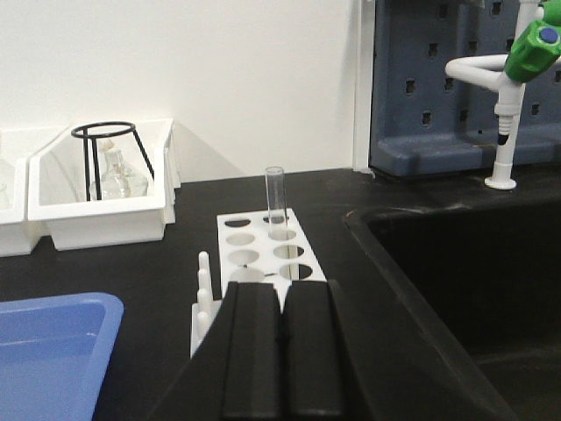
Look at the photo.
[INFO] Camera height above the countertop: 10.3 inches
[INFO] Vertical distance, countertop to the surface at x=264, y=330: 7.9 inches
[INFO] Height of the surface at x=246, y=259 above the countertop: 3.8 inches
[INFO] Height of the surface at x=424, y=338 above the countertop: 0.0 inches
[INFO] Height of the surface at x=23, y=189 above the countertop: 3.4 inches
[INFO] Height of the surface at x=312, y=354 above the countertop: 7.9 inches
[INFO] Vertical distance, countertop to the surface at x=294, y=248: 3.8 inches
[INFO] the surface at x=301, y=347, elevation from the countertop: 7.9 inches
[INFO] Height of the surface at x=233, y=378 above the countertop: 8.0 inches
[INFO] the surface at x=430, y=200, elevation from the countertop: 0.0 inches
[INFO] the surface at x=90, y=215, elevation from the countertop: 2.1 inches
